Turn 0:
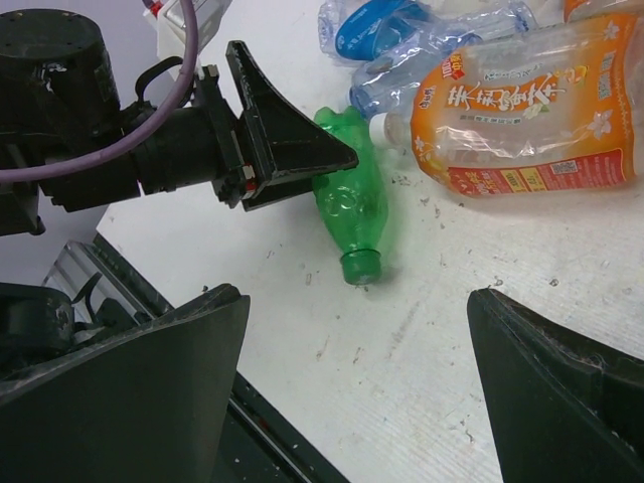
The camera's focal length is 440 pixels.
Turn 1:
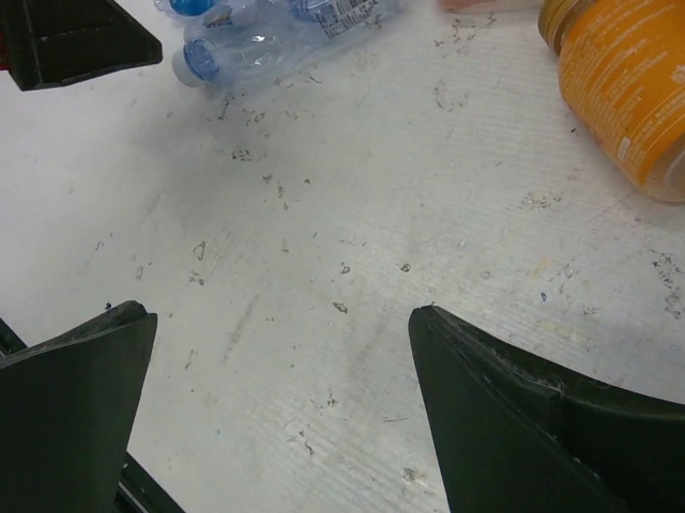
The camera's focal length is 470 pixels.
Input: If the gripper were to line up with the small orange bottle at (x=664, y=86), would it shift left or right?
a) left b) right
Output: b
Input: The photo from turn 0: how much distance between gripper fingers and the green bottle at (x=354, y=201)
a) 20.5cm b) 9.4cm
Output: a
